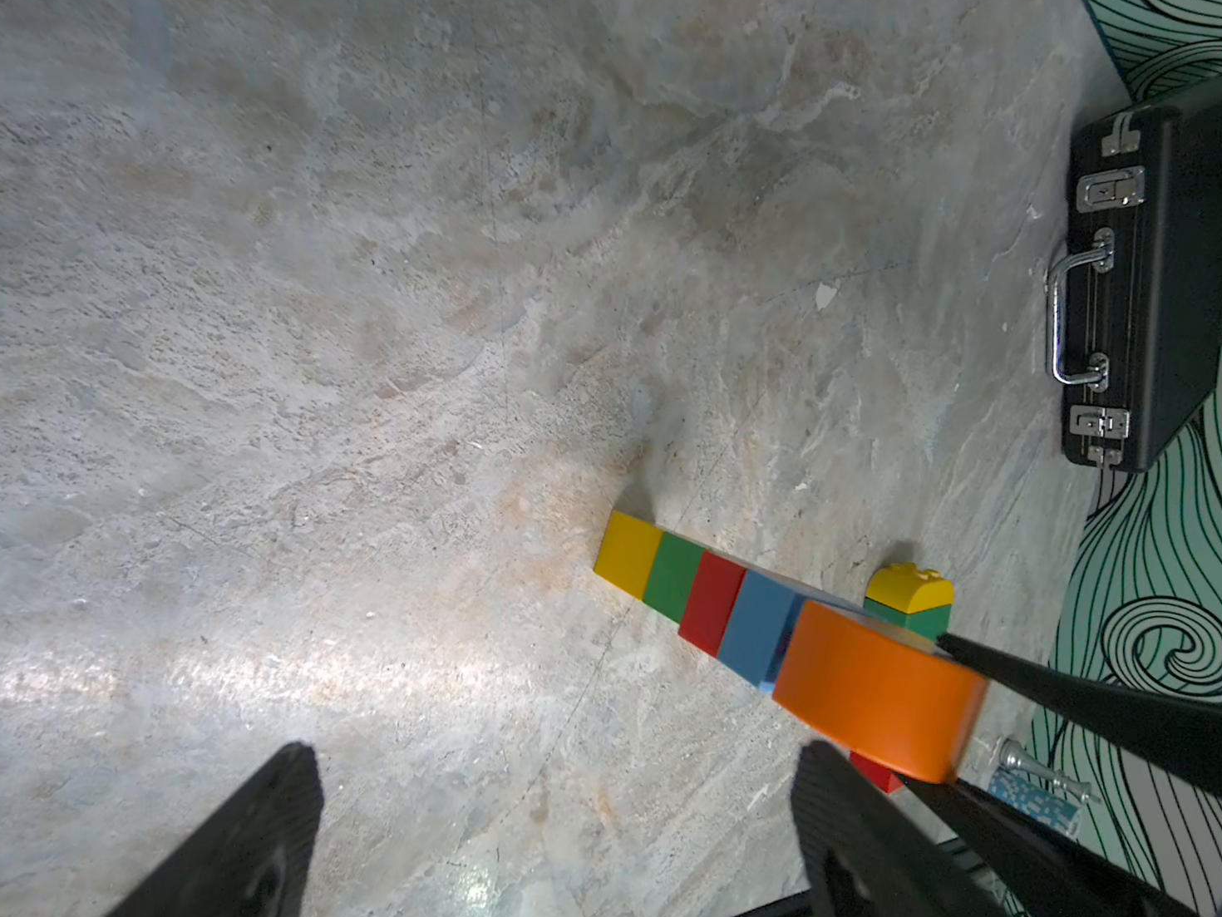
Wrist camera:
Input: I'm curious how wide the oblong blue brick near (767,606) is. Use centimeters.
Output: Approximately 2.0 centimeters
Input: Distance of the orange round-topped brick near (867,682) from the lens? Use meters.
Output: Approximately 0.160 meters
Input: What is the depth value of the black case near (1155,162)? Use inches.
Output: Approximately 17.5 inches
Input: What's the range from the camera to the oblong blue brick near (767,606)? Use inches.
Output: Approximately 7.3 inches
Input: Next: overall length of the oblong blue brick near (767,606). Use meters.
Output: Approximately 0.032 meters
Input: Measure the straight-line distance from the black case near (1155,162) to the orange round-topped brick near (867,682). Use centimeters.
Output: Approximately 55.3 centimeters
